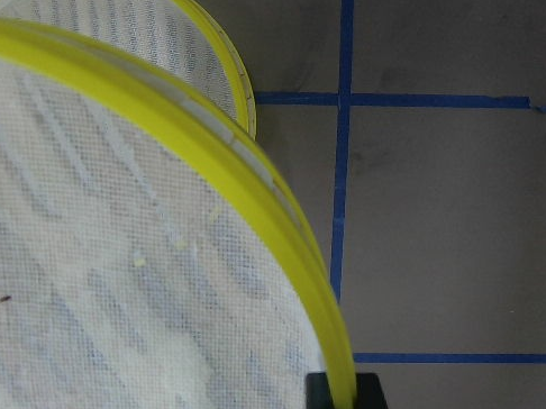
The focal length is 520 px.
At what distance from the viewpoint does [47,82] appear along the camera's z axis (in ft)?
0.51

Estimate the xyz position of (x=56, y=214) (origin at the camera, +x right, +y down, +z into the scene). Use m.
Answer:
(-0.071, 0.003, 0.175)

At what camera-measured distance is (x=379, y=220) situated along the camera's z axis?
1.474ft

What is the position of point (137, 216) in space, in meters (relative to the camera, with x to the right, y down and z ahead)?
(-0.044, 0.004, 0.172)

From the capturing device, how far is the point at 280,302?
17.1 centimetres

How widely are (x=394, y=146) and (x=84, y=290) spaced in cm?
30.9

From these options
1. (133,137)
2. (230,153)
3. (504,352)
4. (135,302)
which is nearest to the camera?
(230,153)

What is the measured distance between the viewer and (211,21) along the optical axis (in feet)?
1.28

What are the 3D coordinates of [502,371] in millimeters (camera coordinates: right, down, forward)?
(221, 161, 484)

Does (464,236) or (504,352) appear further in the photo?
(504,352)

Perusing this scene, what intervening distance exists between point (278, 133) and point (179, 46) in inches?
4.39

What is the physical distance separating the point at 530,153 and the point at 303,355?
34.2 centimetres

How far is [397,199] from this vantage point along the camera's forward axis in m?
0.44

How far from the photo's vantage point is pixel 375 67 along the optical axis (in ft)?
1.36

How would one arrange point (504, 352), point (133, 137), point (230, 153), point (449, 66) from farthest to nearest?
point (504, 352)
point (449, 66)
point (133, 137)
point (230, 153)

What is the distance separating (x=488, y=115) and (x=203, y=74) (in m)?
0.23

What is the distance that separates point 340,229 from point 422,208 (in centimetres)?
7.4

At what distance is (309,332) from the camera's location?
16.8 centimetres

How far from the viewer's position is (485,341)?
18.76 inches

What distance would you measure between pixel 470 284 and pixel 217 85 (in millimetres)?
285

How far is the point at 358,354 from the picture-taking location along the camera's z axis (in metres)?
0.48

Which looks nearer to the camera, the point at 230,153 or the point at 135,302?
the point at 230,153

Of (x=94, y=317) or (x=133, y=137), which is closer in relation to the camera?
(x=133, y=137)
